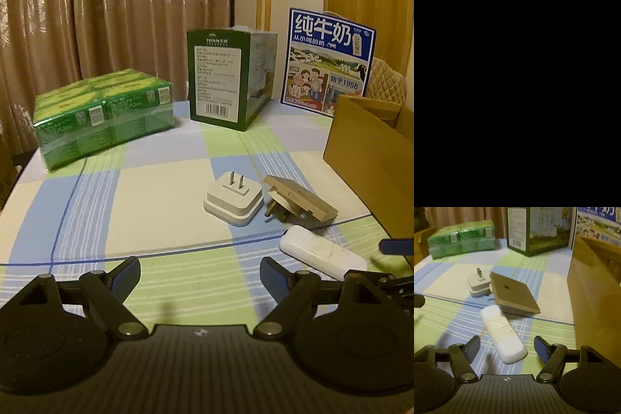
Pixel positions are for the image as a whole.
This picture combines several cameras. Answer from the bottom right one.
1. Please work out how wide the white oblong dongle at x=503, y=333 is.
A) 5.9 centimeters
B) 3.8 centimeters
B
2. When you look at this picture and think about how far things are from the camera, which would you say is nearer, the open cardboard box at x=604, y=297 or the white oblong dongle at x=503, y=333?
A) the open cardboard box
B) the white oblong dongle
A
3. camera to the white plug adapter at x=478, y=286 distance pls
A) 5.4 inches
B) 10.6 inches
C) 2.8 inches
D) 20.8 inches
B
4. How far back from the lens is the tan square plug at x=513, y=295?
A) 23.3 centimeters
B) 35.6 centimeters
A
